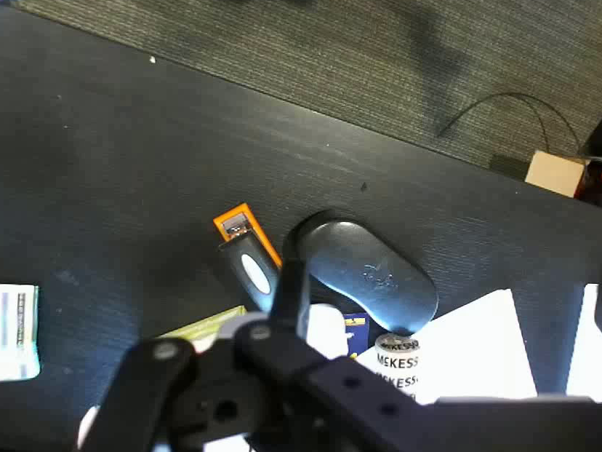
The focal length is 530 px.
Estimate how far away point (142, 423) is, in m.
0.089
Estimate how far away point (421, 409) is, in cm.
8.6
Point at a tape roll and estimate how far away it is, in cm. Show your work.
Location: (396, 347)
Opposite edges: (377, 364), (420, 365)
Span in pixels = sqrt((420 - 377)^2 + (365 - 364)^2) = 43 px
Actual span ≈ 4.5 cm
Distance = focal length * actual span / span in pixels = 530 * 4.5 / 43 = 55.5 cm
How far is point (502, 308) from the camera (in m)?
0.626
